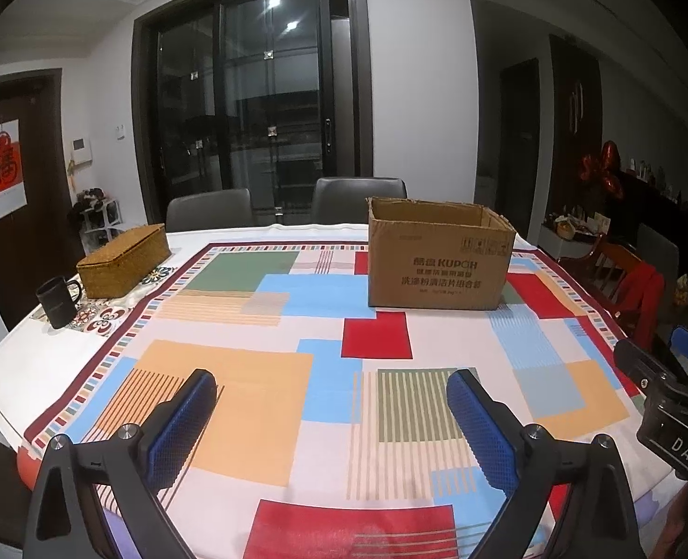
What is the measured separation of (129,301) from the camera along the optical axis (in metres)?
0.503

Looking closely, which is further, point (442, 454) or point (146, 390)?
point (146, 390)

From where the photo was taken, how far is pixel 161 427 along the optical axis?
0.213 ft

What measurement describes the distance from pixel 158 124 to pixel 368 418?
7.202ft

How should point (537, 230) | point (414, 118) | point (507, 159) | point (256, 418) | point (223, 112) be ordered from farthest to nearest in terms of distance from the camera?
point (507, 159), point (537, 230), point (223, 112), point (414, 118), point (256, 418)

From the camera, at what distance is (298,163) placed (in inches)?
63.62

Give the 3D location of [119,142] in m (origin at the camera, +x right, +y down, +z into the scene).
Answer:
(-1.593, -1.014, 1.414)

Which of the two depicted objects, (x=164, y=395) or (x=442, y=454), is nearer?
(x=442, y=454)

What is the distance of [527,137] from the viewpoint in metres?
2.382

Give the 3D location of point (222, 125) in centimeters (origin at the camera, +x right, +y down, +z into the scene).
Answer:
(-74.5, -97.9, 150.2)

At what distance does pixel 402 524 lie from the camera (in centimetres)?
17.5

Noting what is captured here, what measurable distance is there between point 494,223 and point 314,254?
0.409m

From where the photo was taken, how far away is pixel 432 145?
139.9 centimetres

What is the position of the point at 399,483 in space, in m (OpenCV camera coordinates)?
(0.054, 0.188, 0.214)

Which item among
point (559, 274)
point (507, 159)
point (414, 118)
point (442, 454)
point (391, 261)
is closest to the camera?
point (442, 454)

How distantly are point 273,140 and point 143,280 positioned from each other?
1279 mm

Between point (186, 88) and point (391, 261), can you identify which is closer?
point (391, 261)

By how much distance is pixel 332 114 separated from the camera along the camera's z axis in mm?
1438

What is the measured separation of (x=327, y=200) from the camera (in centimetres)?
111.7

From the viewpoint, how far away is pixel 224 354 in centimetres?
37.4

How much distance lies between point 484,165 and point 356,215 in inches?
132.40

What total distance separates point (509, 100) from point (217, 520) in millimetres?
4027

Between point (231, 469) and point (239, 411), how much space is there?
7.7 cm
